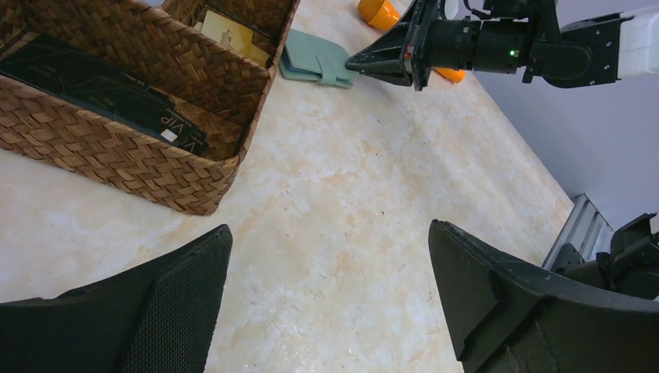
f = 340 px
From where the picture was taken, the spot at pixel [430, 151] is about 492 millimetres away.
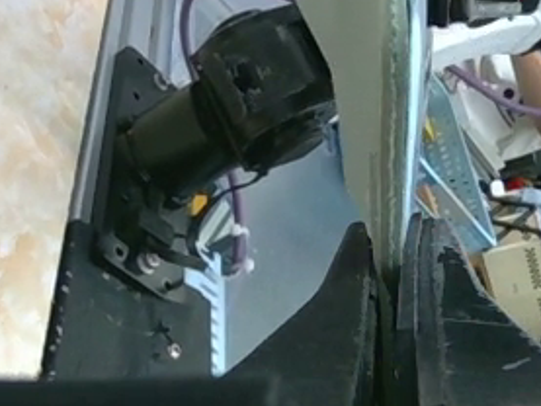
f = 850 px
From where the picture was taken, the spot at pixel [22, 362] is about 418 millimetres away.
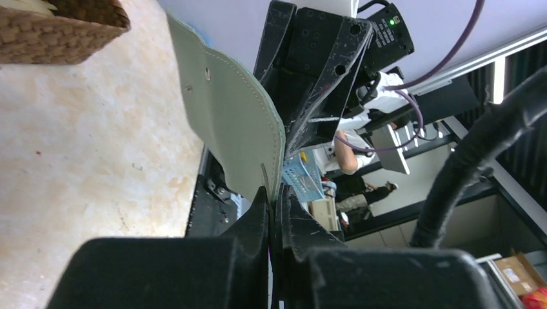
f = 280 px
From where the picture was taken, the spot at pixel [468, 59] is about 788 millimetres away.
